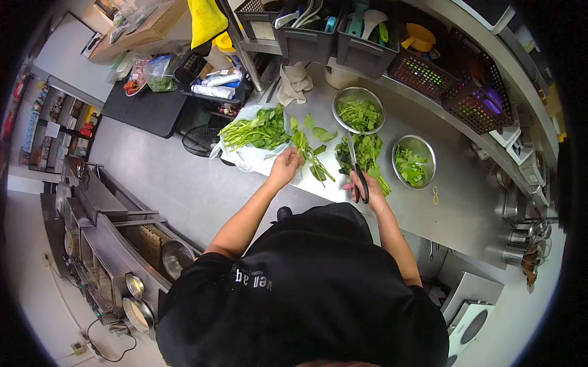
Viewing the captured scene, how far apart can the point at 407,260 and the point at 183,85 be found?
3.664 ft

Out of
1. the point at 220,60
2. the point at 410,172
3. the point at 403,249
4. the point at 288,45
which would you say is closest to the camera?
the point at 288,45

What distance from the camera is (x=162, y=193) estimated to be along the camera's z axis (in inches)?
63.64

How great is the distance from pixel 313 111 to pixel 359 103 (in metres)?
0.185

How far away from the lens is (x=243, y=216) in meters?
0.414

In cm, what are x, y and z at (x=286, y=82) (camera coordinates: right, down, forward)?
(-2.5, -38.9, 64.9)

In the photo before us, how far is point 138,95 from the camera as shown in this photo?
0.830 meters

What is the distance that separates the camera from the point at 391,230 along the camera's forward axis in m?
0.408

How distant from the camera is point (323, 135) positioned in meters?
0.479

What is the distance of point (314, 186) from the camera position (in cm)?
64.3

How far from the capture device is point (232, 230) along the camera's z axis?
0.391 m

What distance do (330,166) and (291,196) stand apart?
829mm

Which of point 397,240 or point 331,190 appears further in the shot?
point 331,190

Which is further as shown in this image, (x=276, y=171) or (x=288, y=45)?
(x=276, y=171)

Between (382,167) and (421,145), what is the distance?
19.5 centimetres

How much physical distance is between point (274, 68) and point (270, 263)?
30.16 inches

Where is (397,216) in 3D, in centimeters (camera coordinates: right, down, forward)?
(39.0, 12.3, 62.4)

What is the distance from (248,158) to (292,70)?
0.388 meters

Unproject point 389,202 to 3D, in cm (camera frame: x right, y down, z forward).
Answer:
(33.9, 6.5, 60.7)

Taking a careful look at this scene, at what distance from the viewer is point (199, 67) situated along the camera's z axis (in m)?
0.752

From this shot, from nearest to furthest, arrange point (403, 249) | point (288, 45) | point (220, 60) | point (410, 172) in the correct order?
point (288, 45), point (403, 249), point (410, 172), point (220, 60)

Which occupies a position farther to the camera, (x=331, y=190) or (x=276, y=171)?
(x=331, y=190)

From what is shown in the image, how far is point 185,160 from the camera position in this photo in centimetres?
160.5
